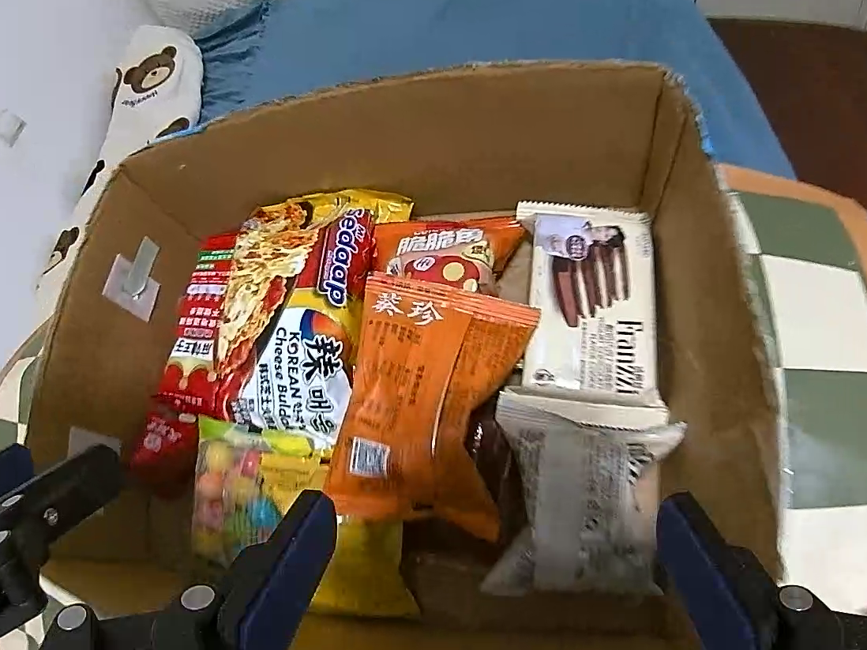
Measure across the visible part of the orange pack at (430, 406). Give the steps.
Physical size ≈ 10.4 cm
Opposite edges: (411, 516), (452, 288)
Size in pixels = sqrt((452 - 411)^2 + (516 - 288)^2) = 232 px
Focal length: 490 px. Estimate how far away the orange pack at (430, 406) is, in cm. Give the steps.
Depth = focal length * physical size / size in pixels = 490 * 10.4 / 232 = 22.0 cm
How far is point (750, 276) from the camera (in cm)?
14.7
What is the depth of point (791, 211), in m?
0.28
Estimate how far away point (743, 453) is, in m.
0.15
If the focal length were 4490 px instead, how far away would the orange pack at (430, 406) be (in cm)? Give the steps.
Depth = focal length * physical size / size in pixels = 4490 * 10.4 / 232 = 201.3 cm
